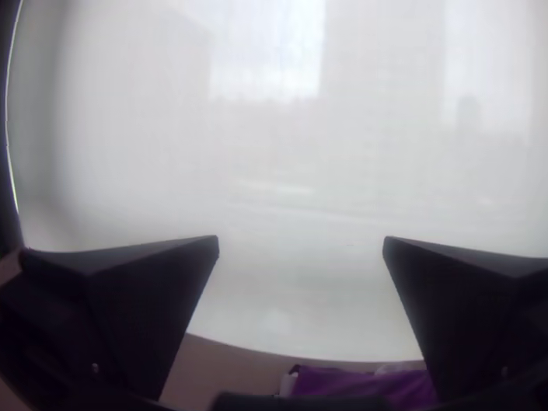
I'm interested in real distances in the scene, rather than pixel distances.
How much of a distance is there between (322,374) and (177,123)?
47.3 centimetres

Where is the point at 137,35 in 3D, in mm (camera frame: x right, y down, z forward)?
(-293, -333, 412)

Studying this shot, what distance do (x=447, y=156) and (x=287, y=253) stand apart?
335 mm

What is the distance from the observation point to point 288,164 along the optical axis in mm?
437

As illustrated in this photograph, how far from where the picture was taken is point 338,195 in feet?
1.435

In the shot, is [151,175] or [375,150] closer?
[375,150]

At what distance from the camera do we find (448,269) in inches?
2.38

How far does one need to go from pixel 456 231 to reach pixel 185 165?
1.725 feet

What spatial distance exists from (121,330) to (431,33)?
1.614ft

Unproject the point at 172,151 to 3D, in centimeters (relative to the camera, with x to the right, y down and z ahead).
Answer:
(-19.3, -9.7, 47.4)

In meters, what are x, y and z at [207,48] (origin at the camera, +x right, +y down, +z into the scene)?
(-0.124, -0.268, 0.397)

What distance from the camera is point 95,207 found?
0.573 m

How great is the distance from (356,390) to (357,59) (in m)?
0.477

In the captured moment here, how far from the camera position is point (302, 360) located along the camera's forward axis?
41.4 cm

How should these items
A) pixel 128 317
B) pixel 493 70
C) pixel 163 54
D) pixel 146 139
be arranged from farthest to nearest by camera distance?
pixel 146 139 > pixel 163 54 > pixel 493 70 > pixel 128 317

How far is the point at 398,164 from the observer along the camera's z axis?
399 millimetres

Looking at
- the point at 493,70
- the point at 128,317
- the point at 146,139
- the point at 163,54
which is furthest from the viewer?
the point at 146,139

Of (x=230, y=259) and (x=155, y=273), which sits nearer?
(x=155, y=273)

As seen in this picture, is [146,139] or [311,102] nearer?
[311,102]

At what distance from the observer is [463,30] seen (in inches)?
11.37

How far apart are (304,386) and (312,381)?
1.3 cm

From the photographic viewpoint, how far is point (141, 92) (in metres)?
0.450

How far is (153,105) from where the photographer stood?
453 mm
